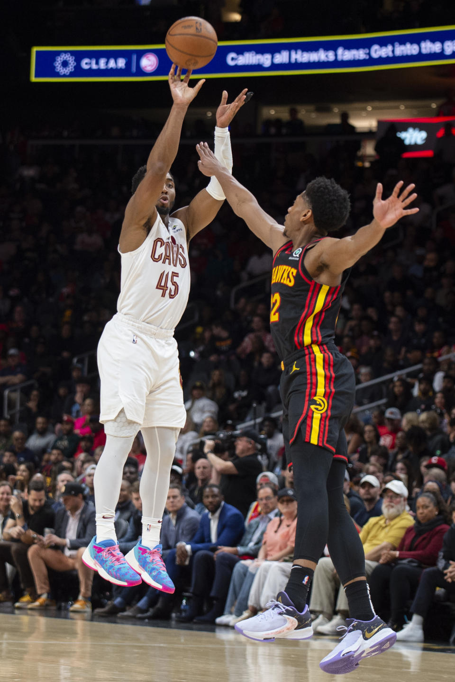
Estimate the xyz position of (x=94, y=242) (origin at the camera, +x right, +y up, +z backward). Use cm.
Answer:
(-270, 200, -1808)

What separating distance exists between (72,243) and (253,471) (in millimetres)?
9961

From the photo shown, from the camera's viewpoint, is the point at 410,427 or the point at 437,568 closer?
the point at 437,568

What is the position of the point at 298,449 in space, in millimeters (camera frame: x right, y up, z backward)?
(333, -508, -4164)

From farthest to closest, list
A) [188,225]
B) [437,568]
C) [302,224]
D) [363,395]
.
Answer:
[363,395], [437,568], [188,225], [302,224]

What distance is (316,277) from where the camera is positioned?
4301 millimetres

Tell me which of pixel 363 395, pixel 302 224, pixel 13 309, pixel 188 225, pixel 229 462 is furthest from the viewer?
pixel 13 309

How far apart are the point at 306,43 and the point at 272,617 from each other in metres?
14.0

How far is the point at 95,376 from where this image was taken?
1525cm

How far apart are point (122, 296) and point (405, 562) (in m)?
4.30

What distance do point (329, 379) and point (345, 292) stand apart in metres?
10.4

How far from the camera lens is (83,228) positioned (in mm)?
18594

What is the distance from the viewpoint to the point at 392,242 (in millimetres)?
15602

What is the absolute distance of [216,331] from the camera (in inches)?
581

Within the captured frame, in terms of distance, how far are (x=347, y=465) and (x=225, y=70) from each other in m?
13.4

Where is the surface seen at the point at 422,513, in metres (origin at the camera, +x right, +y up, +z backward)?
(1.76, -1.55, -8.04)

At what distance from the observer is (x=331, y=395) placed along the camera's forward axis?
4.21 m

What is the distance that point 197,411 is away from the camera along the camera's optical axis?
12.5 meters

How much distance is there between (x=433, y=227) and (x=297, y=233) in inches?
457

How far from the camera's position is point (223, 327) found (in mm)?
14789

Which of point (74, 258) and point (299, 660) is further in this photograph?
point (74, 258)

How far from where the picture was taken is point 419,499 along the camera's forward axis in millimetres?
8016

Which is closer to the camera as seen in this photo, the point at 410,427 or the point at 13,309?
the point at 410,427
